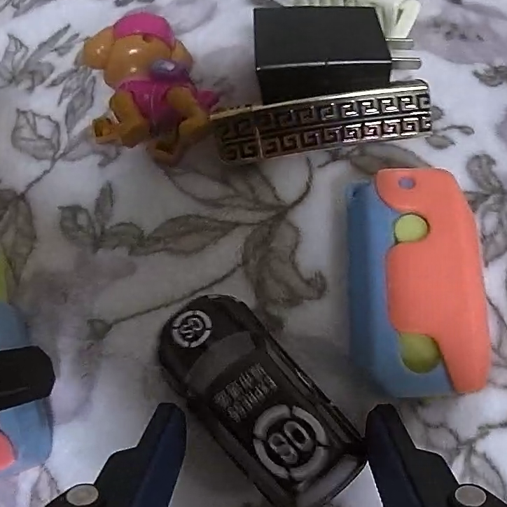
Check the length of the toy car located at [259, 401]. In inches, please. Reply in plain English.
I'd guess 2.8 in.

For my lab report, what is the width of the toy car located at [259, 401]? In inches, please. Reply in plain English.
1.2 in wide.

Is the toy car located at [259, 401] nearer to the camera than the floral blanket located at [193, 198], or the other way round? Reply in plain English.
The toy car, by the look of it.

How far are the toy car located at [259, 401] and the floral blanket located at [193, 198] from each other? In inches, please. Reply in plain English.
My estimate is 3.3 in.

